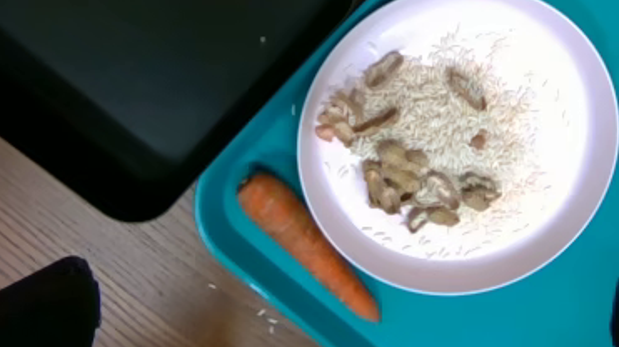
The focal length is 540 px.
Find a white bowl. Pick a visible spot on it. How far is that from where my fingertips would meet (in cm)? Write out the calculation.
Where the fingertips would meet: at (351, 288), depth ~ 9.5 cm
White bowl: at (553, 64), depth ~ 31.8 cm
Ahead = object depth - fingertip depth = 31.8 - 9.5 = 22.3 cm
Right of the fingertips ~ 11.6 cm
Down from the fingertips ~ -5.3 cm
Straight-line distance = sqrt(ahead**2 + right**2 + down**2) = sqrt(22.3**2 + 11.6**2 + (-5.3)**2) = 25.7 cm
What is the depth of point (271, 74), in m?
0.313
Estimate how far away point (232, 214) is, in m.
0.327
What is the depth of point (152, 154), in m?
0.318
